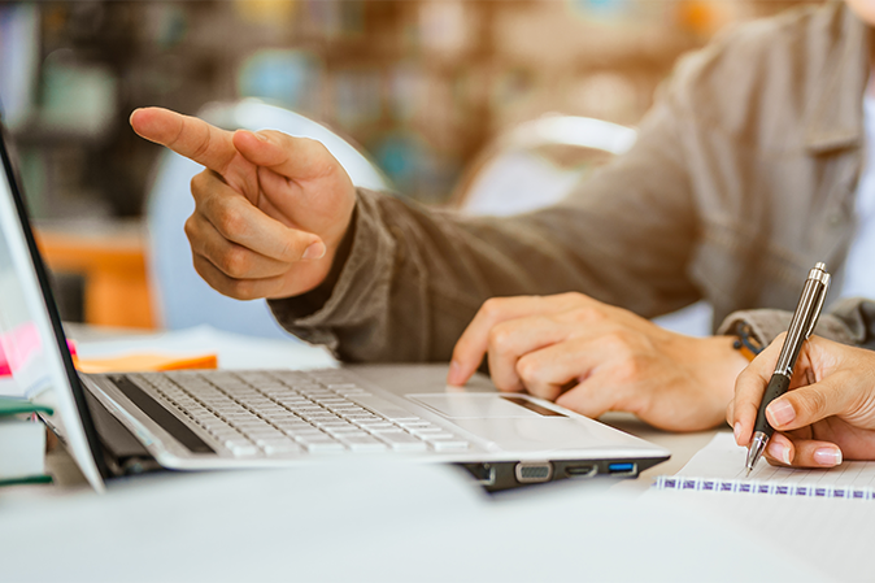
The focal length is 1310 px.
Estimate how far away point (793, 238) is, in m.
1.280
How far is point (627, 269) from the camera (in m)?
1.362
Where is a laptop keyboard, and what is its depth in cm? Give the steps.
Position in the image: (294, 413)
Edge pixels: (127, 377), (468, 442)
Span in pixels = √((468 - 127)² + (442 - 377)²) = 347 px
True span ≈ 21.1 cm
Distance from the camera = focal length · true span / span in pixels = 1310 · 21.1 / 347 = 79.7 cm
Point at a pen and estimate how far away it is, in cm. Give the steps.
Position in the image: (788, 355)
Edge pixels: (747, 474), (825, 264)
Span in pixels = √((825 - 747)² + (474 - 264)²) = 224 px
True span ≈ 13.7 cm
Distance from the camera = focal length · true span / span in pixels = 1310 · 13.7 / 224 = 80.1 cm
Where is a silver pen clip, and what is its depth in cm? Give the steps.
Position in the image: (822, 299)
Edge pixels: (806, 339), (823, 264)
Span in pixels = √((823 - 806)² + (339 - 264)²) = 77 px
True span ≈ 4.8 cm
Distance from the camera = focal length · true span / span in pixels = 1310 · 4.8 / 77 = 81.7 cm
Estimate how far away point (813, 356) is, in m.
0.813
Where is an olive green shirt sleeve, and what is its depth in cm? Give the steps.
Position in the image: (508, 259)
Edge pixels: (282, 321), (691, 204)
Span in pixels = √((691 - 282)² + (321 - 204)²) = 425 px
True span ≈ 39.4 cm
Distance from the camera = focal length · true span / span in pixels = 1310 · 39.4 / 425 = 121.4 cm
